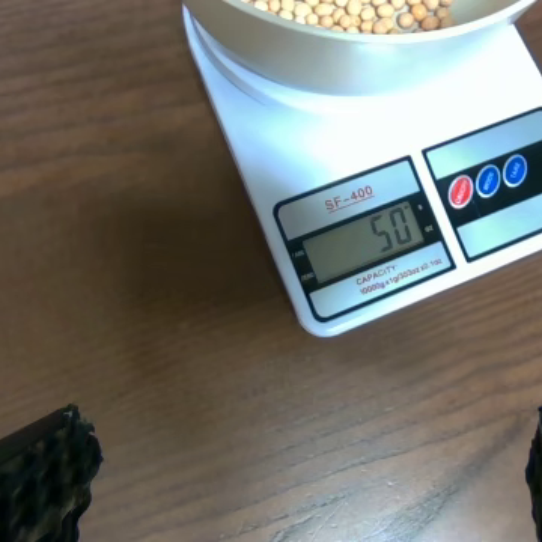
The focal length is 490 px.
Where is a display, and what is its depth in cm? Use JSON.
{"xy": [381, 234], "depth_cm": 21.7}
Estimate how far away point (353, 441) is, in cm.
21.5
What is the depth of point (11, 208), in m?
0.23
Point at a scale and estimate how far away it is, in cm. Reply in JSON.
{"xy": [419, 182], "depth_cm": 22.1}
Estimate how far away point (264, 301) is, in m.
0.23
